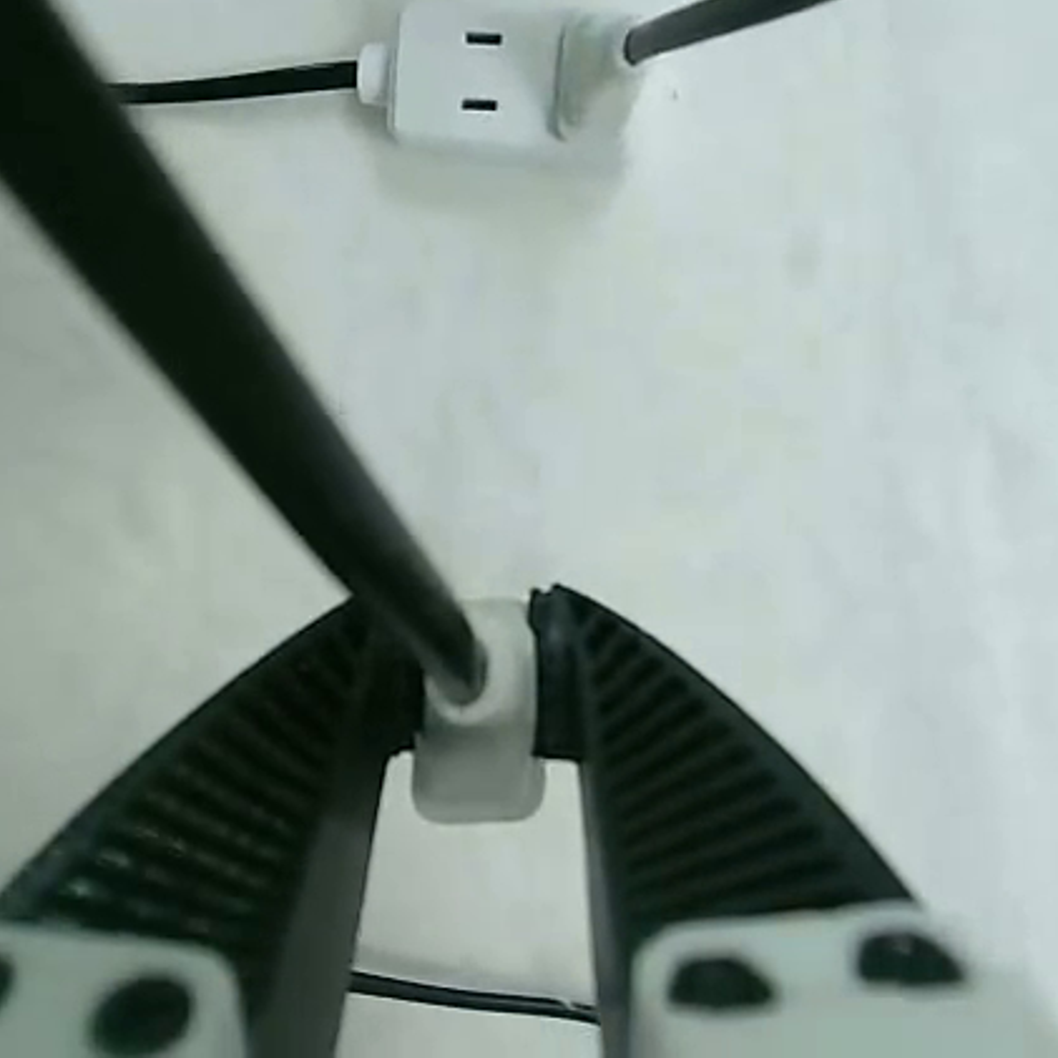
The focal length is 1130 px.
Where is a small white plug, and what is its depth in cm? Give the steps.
Location: (478, 752)
Endpoints: (423, 709), (536, 709)
Apparent span = 536 - 423 = 113 px
Real span ≈ 1.2 cm
Depth = focal length * real span / apparent span = 1130 * 1.2 / 113 = 12.0 cm
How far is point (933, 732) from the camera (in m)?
0.250
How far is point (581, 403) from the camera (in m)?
0.243
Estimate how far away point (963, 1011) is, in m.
0.073
